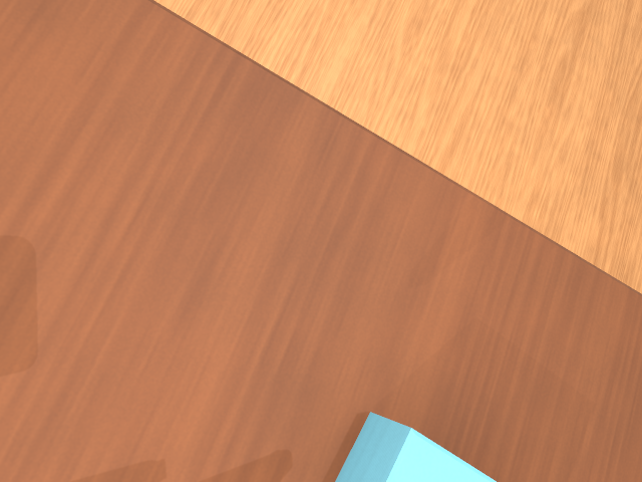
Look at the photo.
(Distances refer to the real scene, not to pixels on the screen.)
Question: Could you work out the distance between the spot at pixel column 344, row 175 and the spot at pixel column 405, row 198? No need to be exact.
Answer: roughly 2 centimetres

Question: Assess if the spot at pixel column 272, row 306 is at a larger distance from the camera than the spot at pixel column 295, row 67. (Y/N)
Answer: N

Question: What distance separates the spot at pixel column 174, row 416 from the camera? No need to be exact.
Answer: roughly 12 centimetres

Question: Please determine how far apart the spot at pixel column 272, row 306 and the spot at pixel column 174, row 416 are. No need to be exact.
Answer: roughly 3 centimetres

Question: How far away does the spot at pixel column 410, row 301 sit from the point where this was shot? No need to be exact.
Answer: roughly 15 centimetres

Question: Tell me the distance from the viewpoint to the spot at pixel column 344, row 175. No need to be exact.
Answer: roughly 14 centimetres

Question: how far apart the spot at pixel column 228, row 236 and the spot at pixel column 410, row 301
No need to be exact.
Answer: roughly 5 centimetres

